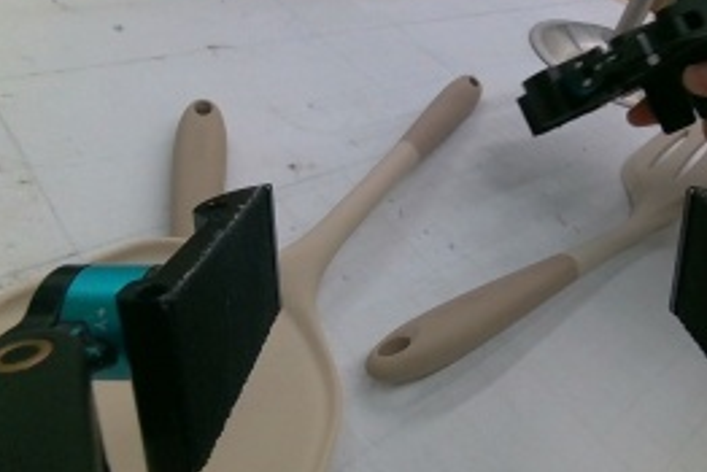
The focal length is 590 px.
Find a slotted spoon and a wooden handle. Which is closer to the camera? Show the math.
Slotted spoon: pixel (673, 163), depth ≈ 36.1 cm
Wooden handle: pixel (446, 333), depth ≈ 22.2 cm
Compare the depths: 22.2 < 36.1
Answer: wooden handle
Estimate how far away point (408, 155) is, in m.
0.316
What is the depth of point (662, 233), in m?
0.335
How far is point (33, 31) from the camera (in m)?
0.321
